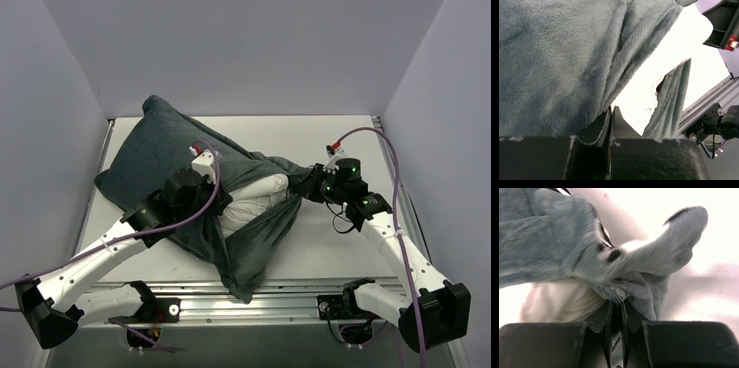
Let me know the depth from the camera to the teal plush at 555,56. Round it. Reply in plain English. The teal plush at 555,56 appears at a camera distance of 5 inches.
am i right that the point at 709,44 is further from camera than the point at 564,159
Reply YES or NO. YES
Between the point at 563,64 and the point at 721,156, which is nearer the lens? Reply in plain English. Weighing the point at 721,156 against the point at 563,64 for camera distance, the nearer is the point at 563,64.
